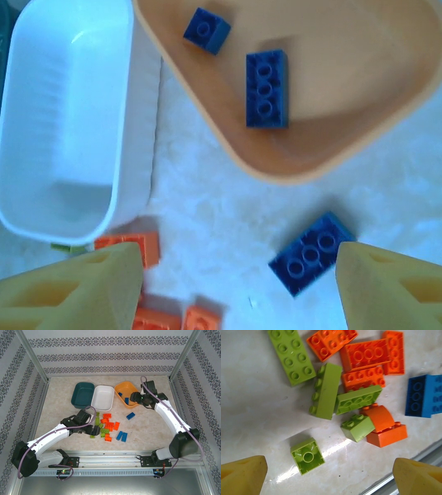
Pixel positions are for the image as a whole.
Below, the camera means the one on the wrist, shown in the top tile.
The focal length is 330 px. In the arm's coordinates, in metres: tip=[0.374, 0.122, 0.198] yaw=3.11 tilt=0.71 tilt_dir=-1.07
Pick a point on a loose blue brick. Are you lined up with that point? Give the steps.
Loose blue brick: pixel (311, 253)
Spot straight below the gripper: (326, 212)
Offset right in the image ≈ -0.012 m
Offset up in the image ≈ -0.032 m
Image right, in the arm's axes = (cos(yaw), sin(yaw)) = (cos(3.11), sin(3.11)) = (-1.000, 0.032)
Image up, in the arm's axes = (-sin(yaw), cos(yaw)) = (-0.032, -1.000)
Move = offset right · image right + offset up · image up = -0.012 · (-1.000, 0.032) + (-0.032) · (-0.032, -1.000) = (0.013, 0.032) m
Target = tip + move = (0.374, 0.122) + (0.013, 0.032) = (0.387, 0.154) m
Distance to move = √(0.013² + 0.032²) = 0.035 m
Lined up (within 0.02 m)? 0.035 ≥ 0.02, so no
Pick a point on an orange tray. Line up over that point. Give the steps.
Orange tray: pixel (369, 8)
Spot straight below the gripper: (326, 212)
Offset right in the image ≈ 0.040 m
Offset up in the image ≈ 0.162 m
Image right, in the arm's axes = (cos(yaw), sin(yaw)) = (cos(3.11), sin(3.11)) = (-1.000, 0.032)
Image up, in the arm's axes = (-sin(yaw), cos(yaw)) = (-0.032, -1.000)
Move = offset right · image right + offset up · image up = 0.040 · (-1.000, 0.032) + 0.162 · (-0.032, -1.000) = (-0.045, -0.161) m
Target = tip + move = (0.374, 0.122) + (-0.045, -0.161) = (0.329, -0.039) m
Distance to move = √((-0.045)² + (-0.161)²) = 0.167 m
Lined up before moving (within 0.02 m)? 0.167 ≥ 0.02, so no
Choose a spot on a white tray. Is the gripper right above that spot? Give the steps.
White tray: pixel (71, 99)
Spot straight below the gripper: (326, 212)
Offset right in the image ≈ -0.291 m
Offset up in the image ≈ 0.121 m
Image right, in the arm's axes = (cos(yaw), sin(yaw)) = (cos(3.11), sin(3.11)) = (-1.000, 0.032)
Image up, in the arm's axes = (-sin(yaw), cos(yaw)) = (-0.032, -1.000)
Move = offset right · image right + offset up · image up = -0.291 · (-1.000, 0.032) + 0.121 · (-0.032, -1.000) = (0.287, -0.130) m
Target = tip + move = (0.374, 0.122) + (0.287, -0.130) = (0.661, -0.008) m
Distance to move = √(0.287² + (-0.130)²) = 0.315 m
Lined up (within 0.02 m)? 0.315 ≥ 0.02, so no
